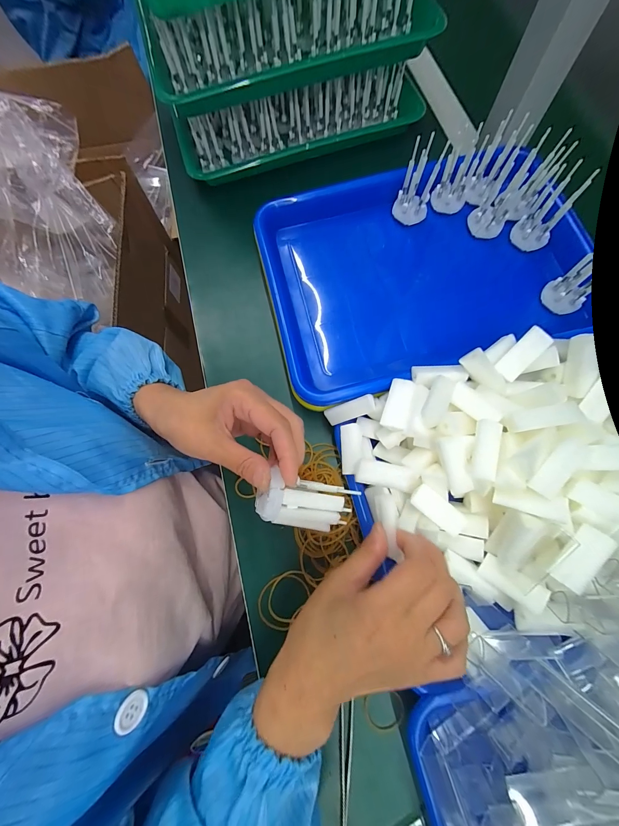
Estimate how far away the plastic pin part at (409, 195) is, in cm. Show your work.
Edge pixels: (434, 133), (404, 225)
Actual size: about 10.8 cm
Apparent size = sqrt((434 - 404)^2 + (225 - 133)^2) = 97 px
Focal length: about 300 px
Distance from the camera = focal length * actual size / apparent size = 300 * 10.8 / 97 = 33.4 cm
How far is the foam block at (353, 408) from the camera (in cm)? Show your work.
Edge pixels: (326, 419), (375, 402)
Actual size: about 4.8 cm
Apparent size = sqrt((375 - 326)^2 + (419 - 402)^2) = 52 px
Distance from the camera = focal length * actual size / apparent size = 300 * 4.8 / 52 = 27.7 cm
